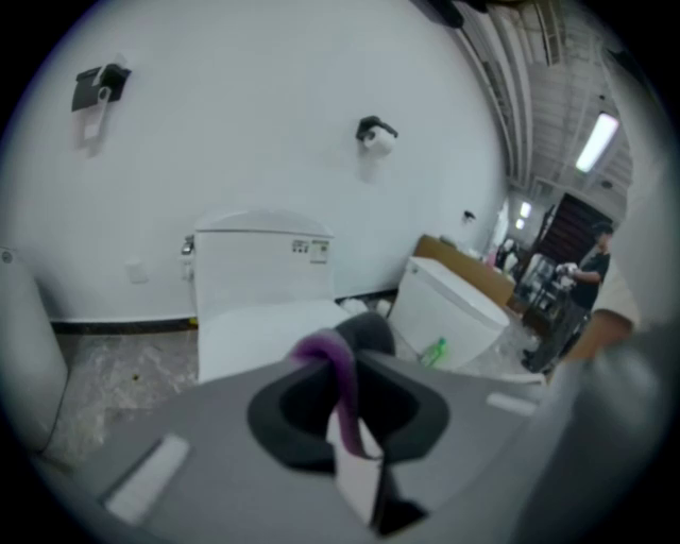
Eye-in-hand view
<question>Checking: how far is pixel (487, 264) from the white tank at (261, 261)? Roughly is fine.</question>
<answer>They're about 157 cm apart.</answer>
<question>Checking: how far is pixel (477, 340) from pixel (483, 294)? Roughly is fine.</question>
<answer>They're about 42 cm apart.</answer>
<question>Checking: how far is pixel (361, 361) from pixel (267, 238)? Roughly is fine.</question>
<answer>They're about 36 cm apart.</answer>
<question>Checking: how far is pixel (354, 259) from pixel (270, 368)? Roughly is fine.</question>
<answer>They're about 92 cm apart.</answer>
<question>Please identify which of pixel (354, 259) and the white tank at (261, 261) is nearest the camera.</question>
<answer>It looks like the white tank at (261, 261) is nearer.</answer>
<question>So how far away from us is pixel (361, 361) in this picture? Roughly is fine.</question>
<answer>About 9 cm from the camera.</answer>
